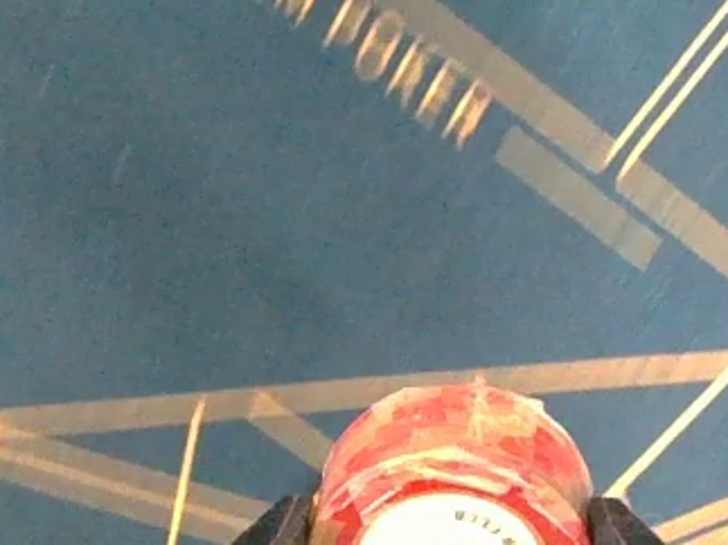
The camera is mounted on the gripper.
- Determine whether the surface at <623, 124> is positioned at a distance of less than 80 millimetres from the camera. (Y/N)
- N.
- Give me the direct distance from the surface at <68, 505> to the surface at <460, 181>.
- Around 147 millimetres.
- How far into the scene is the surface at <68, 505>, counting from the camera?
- Looks like 276 millimetres.
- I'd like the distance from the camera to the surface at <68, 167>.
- It's 241 millimetres away.
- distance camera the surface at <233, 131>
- Maybe 227 millimetres.
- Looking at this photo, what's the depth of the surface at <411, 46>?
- I'd estimate 210 millimetres.
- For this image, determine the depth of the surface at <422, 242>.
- Close to 223 millimetres.
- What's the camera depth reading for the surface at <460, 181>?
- Approximately 216 millimetres.
